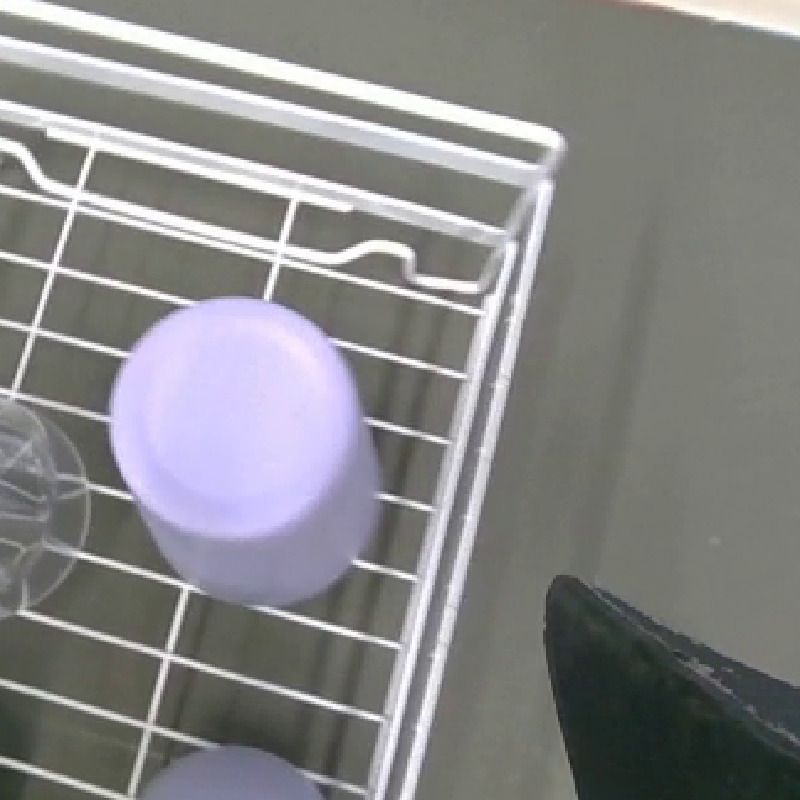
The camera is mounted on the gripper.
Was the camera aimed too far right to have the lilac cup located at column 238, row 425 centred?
Yes
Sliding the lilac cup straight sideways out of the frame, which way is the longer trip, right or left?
Right
